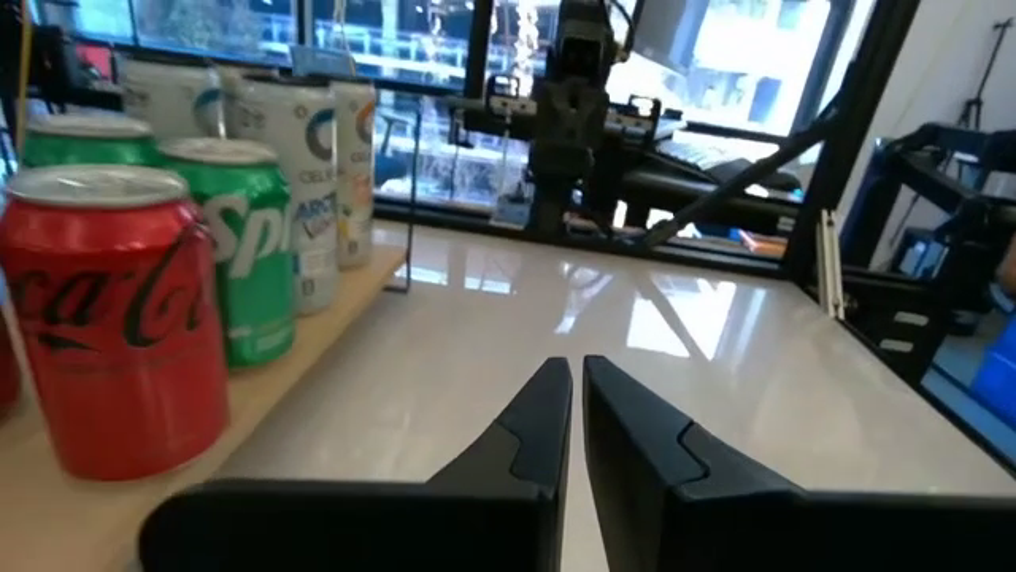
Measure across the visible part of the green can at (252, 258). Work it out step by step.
Real size ~ 12.2 cm
Opposite edges: (214, 138), (283, 353)
Size in the image = sqrt((283 - 214)**2 + (353 - 138)**2) = 226 px
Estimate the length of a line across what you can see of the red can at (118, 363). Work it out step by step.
Real size ~ 12.5 cm
Opposite edges: (96, 165), (131, 476)
Size in the image = sqrt((131 - 96)**2 + (476 - 165)**2) = 313 px
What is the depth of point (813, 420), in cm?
41.8
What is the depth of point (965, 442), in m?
0.419
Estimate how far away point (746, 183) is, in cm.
67.8
